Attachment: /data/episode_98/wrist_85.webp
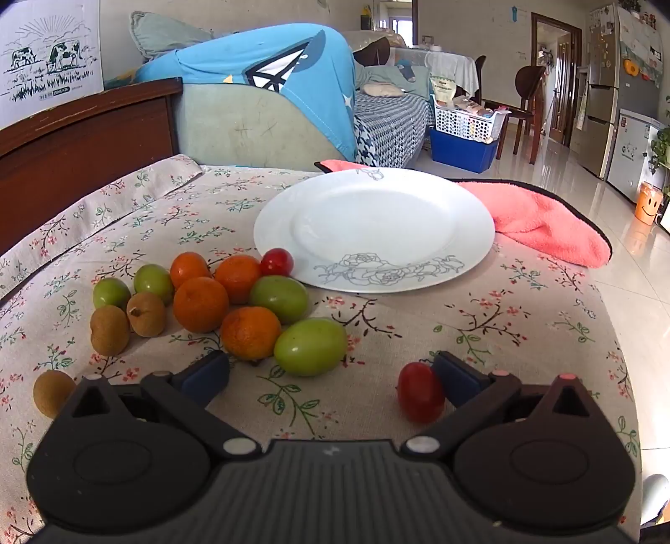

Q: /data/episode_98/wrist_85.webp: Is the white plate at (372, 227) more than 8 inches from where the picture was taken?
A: yes
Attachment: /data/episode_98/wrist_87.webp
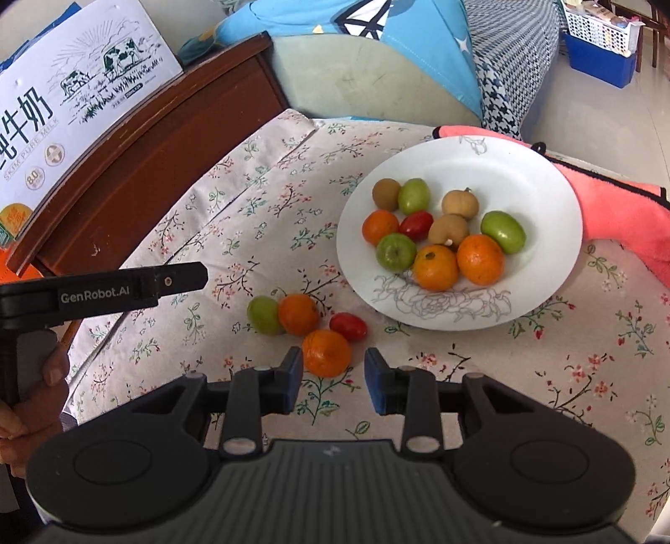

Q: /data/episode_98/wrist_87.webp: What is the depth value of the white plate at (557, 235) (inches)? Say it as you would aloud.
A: seven inches
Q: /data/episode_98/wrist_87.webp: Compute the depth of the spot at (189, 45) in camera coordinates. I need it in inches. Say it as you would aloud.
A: twenty inches
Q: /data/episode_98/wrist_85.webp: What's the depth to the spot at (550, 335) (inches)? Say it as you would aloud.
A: seven inches
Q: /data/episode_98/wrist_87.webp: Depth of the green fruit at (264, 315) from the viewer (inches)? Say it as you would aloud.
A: nine inches
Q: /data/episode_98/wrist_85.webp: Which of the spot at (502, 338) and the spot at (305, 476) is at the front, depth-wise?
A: the spot at (305, 476)
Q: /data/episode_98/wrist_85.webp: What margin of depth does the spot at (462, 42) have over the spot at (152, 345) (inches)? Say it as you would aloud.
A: one hundred nineteen inches
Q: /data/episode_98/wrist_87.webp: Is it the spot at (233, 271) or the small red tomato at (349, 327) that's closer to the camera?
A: the small red tomato at (349, 327)
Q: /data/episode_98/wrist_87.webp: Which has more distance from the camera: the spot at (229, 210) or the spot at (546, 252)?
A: the spot at (229, 210)
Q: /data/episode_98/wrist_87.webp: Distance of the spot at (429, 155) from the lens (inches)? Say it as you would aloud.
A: eleven inches
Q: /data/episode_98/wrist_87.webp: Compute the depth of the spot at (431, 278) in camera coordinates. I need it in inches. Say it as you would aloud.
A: eight inches
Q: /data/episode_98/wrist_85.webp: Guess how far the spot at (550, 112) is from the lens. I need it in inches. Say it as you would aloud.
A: one hundred thirty-eight inches
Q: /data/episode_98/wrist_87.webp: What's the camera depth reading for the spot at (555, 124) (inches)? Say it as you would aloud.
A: thirty inches
